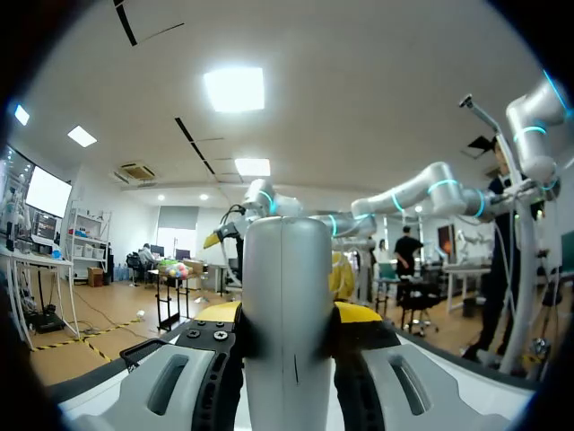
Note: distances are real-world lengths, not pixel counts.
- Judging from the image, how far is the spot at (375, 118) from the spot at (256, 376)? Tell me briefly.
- About 8.5 ft.
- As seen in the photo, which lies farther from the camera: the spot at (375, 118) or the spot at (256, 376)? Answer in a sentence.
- That would be the spot at (375, 118).
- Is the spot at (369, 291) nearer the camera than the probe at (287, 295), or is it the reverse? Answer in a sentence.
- I'd say the probe at (287, 295).
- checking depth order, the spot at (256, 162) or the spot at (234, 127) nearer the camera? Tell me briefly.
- Looks like the spot at (234, 127).
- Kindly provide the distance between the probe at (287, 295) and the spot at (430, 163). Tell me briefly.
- Roughly 12.8 ft.
